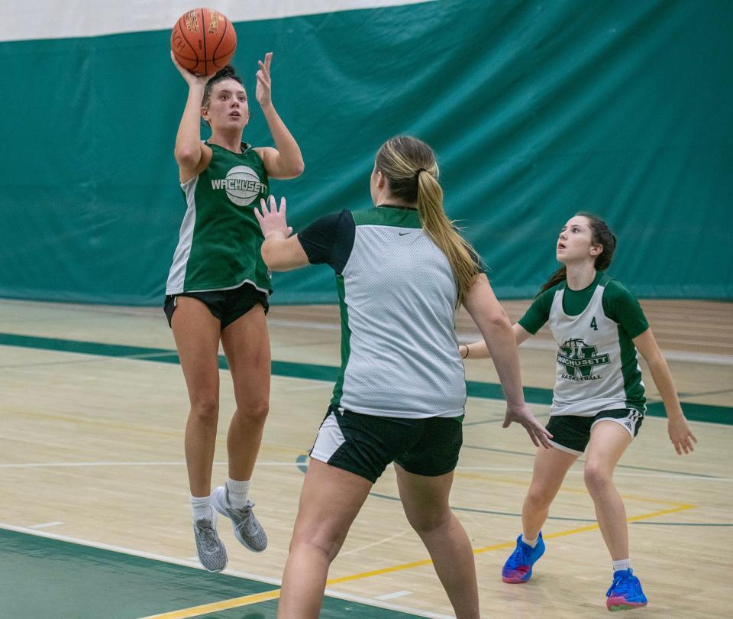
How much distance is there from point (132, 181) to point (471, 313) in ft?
62.7

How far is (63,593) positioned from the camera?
7274 mm

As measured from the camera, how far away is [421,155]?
5.85 metres

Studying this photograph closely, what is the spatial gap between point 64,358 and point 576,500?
873 centimetres

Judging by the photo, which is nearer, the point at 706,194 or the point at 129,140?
the point at 706,194

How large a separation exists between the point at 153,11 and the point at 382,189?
1878 centimetres

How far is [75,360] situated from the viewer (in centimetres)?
1792

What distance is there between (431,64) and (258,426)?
13785mm

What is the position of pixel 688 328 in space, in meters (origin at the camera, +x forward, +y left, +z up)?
(21.76, -2.94, -0.17)

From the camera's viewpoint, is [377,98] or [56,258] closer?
[377,98]

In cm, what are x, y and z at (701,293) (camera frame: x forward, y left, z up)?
(2000, -281, 13)

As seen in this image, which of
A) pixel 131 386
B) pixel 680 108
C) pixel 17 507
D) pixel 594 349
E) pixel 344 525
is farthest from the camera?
pixel 680 108

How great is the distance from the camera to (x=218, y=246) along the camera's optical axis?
7.72 m

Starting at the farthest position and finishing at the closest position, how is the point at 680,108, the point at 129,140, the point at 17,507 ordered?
the point at 129,140 → the point at 680,108 → the point at 17,507

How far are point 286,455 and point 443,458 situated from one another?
588cm

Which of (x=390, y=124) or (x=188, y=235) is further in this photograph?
(x=390, y=124)

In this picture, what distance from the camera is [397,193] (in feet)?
19.1

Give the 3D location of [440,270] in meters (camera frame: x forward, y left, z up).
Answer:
(5.66, -0.18, 0.09)

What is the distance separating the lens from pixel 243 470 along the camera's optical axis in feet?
26.2

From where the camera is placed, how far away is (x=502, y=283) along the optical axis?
20754mm

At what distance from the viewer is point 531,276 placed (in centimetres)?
2063

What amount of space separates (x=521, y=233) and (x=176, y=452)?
931 cm

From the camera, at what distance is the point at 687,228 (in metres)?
20.0
